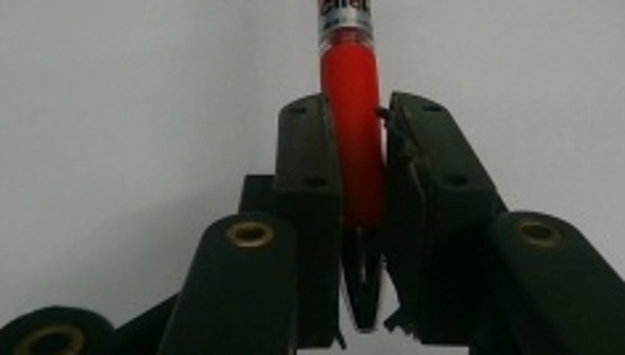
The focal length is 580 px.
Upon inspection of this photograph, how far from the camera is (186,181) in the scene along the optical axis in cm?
16.6

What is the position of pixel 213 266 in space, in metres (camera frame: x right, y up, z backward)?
(-0.012, -0.010, -0.068)

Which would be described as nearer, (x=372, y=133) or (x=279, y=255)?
(x=279, y=255)

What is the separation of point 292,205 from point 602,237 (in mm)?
120

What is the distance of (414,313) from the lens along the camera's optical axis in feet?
0.279

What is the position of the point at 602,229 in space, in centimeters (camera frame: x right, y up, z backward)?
(8.2, -1.4, -16.5)

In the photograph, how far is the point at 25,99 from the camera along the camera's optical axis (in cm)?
17.7

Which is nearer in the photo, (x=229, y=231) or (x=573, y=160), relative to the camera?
(x=229, y=231)

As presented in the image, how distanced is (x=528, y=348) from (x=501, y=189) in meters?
0.112

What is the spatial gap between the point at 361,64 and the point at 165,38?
0.106 meters

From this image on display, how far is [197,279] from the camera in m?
0.066

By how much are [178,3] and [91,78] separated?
4.1 cm

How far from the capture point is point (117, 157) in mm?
169

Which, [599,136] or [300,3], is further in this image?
[300,3]

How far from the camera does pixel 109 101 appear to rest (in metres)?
0.178

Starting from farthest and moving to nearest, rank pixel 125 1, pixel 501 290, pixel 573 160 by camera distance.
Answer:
pixel 125 1, pixel 573 160, pixel 501 290

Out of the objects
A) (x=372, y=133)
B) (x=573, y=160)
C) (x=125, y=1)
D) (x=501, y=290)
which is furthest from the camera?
(x=125, y=1)

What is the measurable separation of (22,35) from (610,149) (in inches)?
7.65

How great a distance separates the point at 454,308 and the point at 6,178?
0.136 metres

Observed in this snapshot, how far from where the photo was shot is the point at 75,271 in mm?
153

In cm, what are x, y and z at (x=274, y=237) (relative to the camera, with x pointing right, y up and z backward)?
(-0.5, -0.7, -7.4)

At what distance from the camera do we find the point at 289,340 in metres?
0.059

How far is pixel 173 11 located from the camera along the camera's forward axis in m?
0.197
